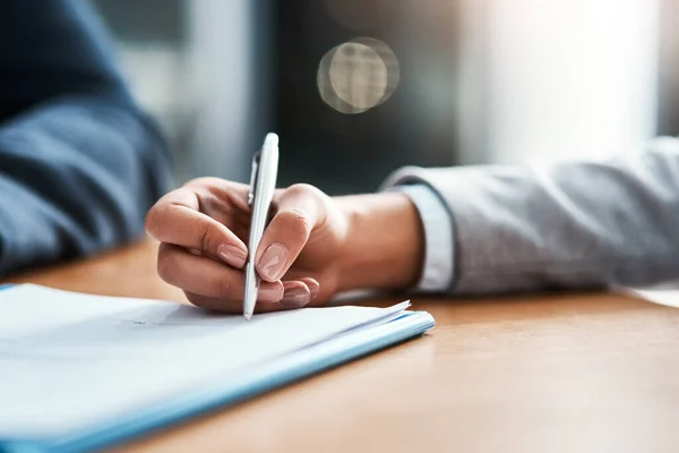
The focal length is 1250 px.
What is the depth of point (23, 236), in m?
1.06
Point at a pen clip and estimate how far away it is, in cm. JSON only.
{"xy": [254, 178], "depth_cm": 89.0}
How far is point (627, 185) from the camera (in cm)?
103.3
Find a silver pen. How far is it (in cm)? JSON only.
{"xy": [259, 211], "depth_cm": 83.3}
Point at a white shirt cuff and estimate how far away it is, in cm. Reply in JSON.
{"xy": [432, 238], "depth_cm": 97.7}
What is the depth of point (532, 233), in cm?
99.3
